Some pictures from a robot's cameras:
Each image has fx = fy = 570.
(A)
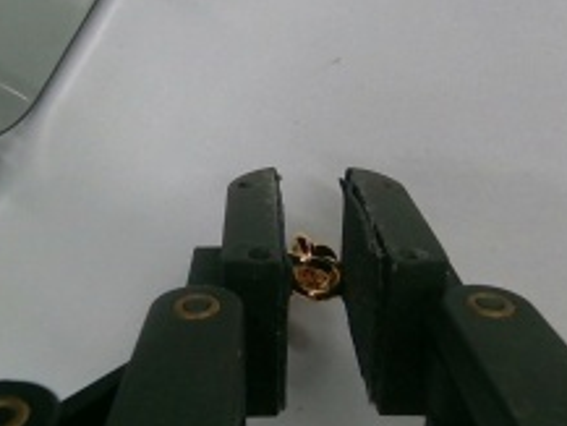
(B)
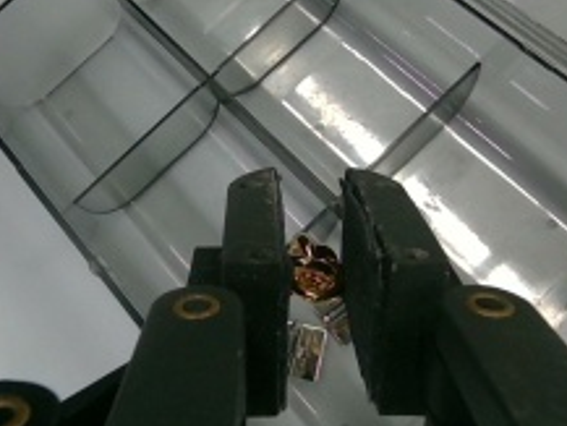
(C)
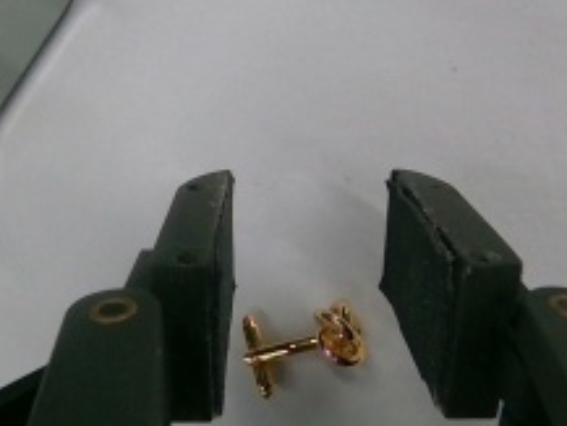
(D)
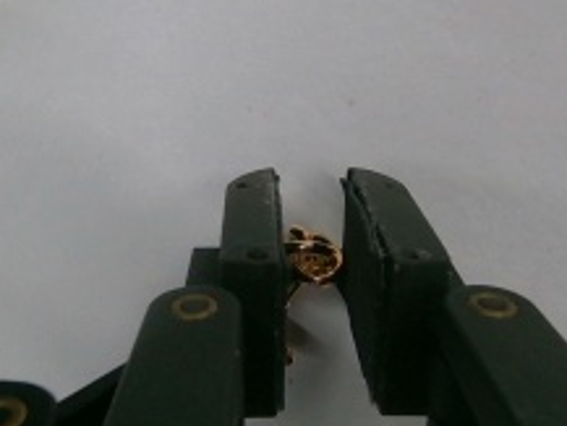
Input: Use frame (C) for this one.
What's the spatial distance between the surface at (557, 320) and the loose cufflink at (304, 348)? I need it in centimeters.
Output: approx. 6 cm
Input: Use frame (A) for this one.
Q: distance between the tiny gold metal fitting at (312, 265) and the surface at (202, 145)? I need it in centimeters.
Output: approx. 4 cm
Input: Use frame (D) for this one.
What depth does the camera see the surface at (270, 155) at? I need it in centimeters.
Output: approx. 11 cm
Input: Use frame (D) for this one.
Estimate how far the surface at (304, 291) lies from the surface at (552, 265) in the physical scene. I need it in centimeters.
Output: approx. 5 cm
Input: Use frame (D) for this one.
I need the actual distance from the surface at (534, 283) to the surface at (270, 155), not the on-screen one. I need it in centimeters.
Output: approx. 6 cm
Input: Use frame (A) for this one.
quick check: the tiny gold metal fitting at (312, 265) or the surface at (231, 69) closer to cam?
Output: the tiny gold metal fitting at (312, 265)
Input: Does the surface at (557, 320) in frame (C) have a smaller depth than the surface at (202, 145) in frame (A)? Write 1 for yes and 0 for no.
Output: 1
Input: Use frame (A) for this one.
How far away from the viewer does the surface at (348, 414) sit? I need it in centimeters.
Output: approx. 11 cm
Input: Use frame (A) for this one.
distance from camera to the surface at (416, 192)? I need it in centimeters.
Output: approx. 12 cm
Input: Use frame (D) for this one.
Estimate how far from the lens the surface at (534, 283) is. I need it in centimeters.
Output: approx. 11 cm
